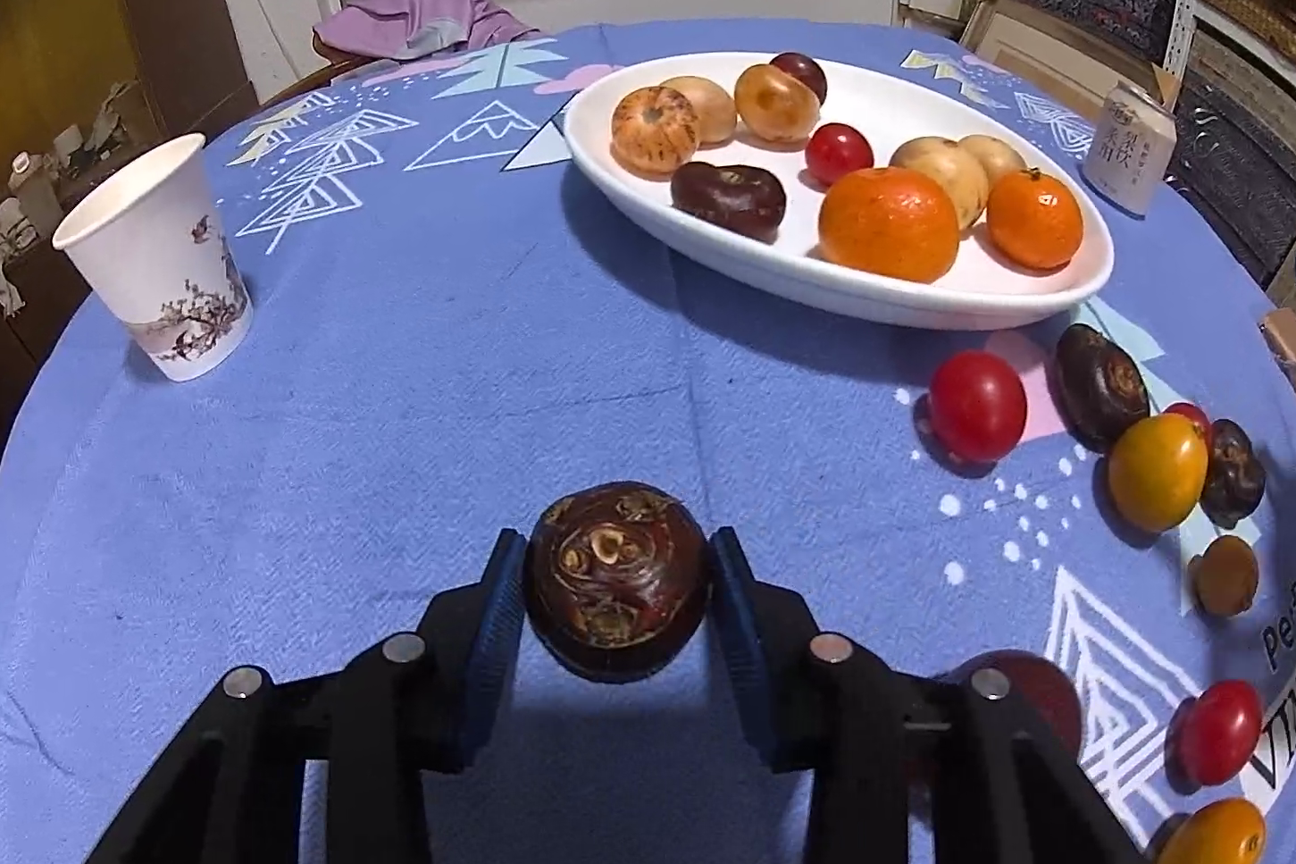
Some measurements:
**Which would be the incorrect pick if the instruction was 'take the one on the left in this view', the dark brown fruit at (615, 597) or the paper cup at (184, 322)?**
The dark brown fruit

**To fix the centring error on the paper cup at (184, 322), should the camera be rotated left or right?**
Left

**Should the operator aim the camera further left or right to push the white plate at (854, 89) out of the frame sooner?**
Left

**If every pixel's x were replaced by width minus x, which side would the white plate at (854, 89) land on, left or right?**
Left

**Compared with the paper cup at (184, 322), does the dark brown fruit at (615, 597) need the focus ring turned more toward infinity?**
No

